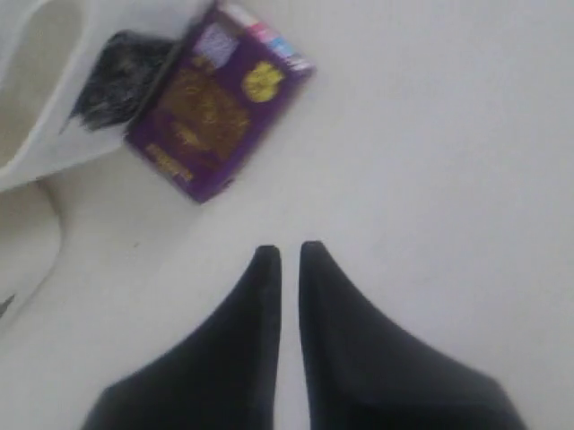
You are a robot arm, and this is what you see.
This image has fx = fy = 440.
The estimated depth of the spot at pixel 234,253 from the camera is 243 millimeters.
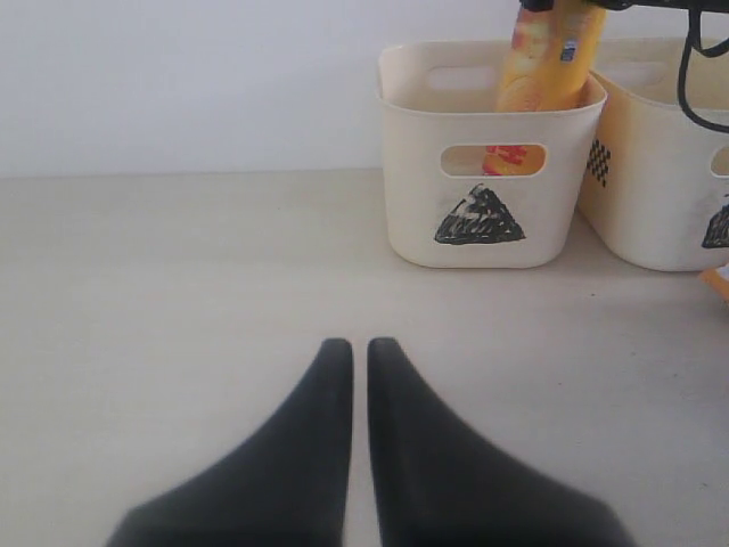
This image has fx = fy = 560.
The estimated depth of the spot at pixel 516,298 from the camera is 455 millimeters.
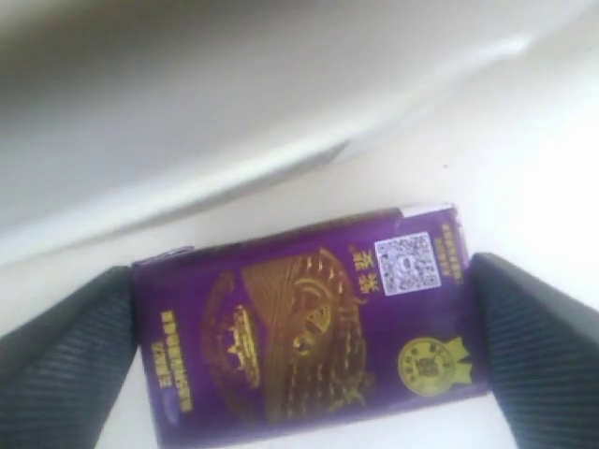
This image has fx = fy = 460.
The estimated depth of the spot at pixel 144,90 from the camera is 163 millimeters.
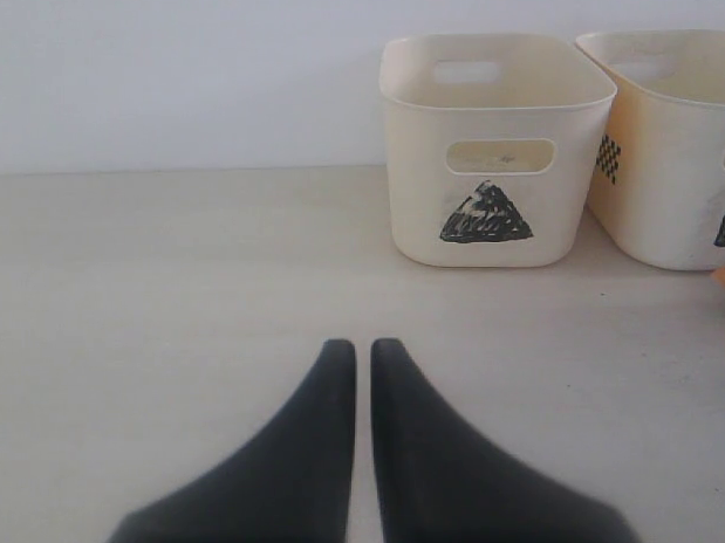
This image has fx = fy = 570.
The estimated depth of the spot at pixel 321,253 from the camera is 521 millimeters.
